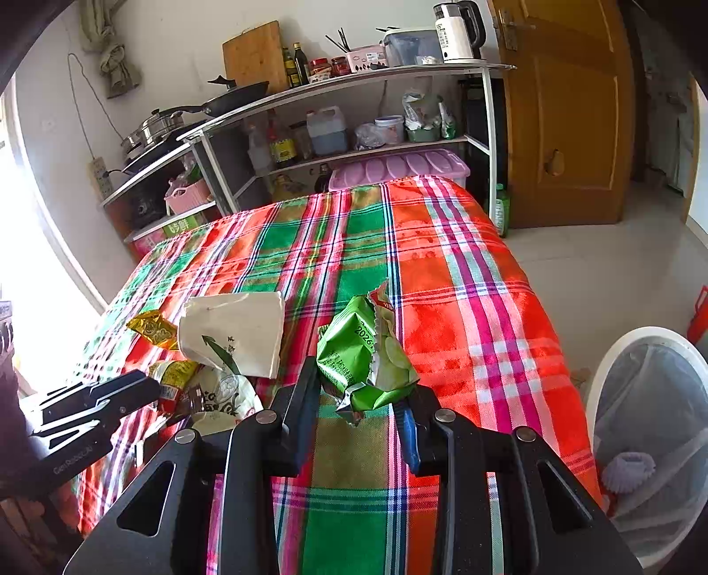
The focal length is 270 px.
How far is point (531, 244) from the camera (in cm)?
96.4
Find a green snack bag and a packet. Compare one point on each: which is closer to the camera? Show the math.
Green snack bag: pixel (370, 372), depth ≈ 8.7 cm
Packet: pixel (160, 332), depth ≈ 19.5 cm
Depths: 8.7 < 19.5
Closer: green snack bag
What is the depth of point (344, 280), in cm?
23.5
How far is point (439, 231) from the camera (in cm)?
25.6
